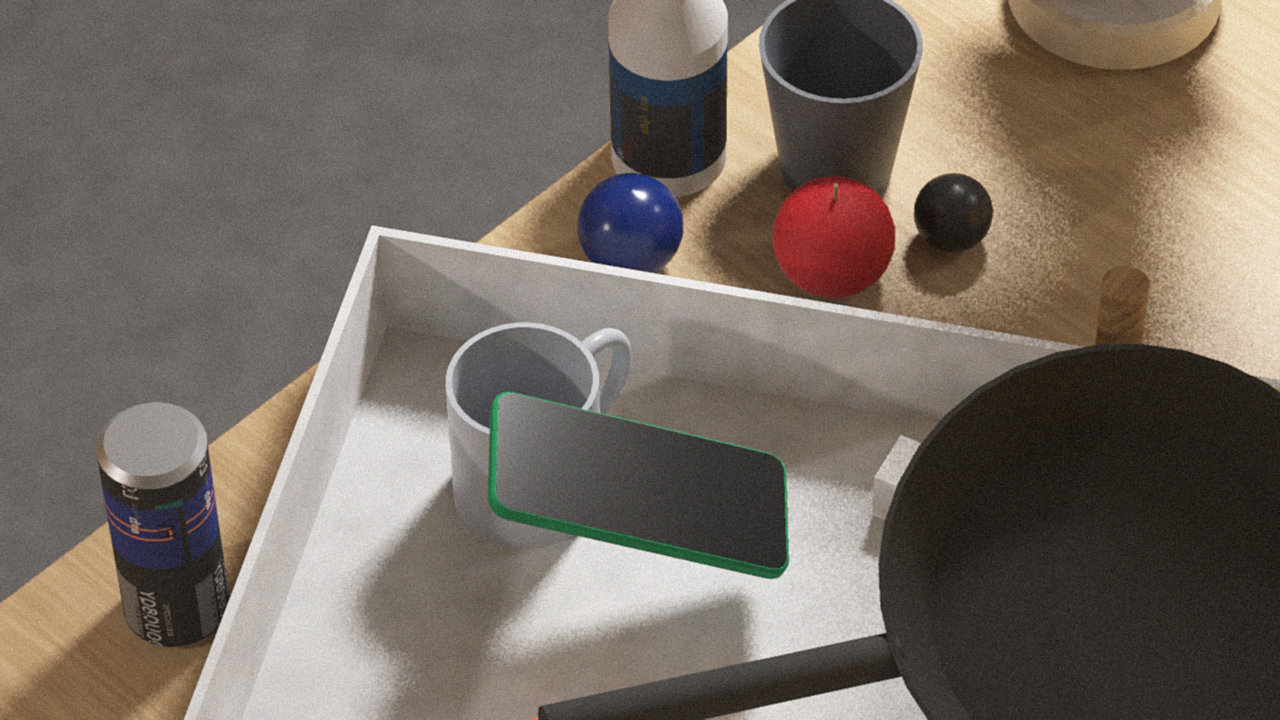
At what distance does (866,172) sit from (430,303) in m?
0.249

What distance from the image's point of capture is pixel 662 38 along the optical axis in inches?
85.46

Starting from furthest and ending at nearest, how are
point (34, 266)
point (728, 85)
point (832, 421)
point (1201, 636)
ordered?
point (34, 266)
point (728, 85)
point (832, 421)
point (1201, 636)

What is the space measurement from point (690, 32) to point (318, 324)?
1.250m

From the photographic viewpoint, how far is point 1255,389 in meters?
1.967

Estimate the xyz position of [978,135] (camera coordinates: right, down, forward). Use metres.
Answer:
(0.187, -0.124, 2.282)

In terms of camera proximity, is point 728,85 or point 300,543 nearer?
point 300,543

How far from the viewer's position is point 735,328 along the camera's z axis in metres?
2.126

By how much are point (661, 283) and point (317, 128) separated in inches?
57.06

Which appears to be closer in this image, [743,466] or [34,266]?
[743,466]

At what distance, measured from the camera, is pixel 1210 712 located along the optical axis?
194.5 centimetres

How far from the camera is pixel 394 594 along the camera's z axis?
2074mm

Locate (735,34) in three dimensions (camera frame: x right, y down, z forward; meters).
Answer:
(0.083, -0.283, 3.594)

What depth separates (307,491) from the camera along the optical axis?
6.819 feet

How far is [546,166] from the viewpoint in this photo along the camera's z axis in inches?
137.52

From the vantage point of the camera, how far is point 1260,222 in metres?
2.237

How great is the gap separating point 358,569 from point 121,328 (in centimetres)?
133.1

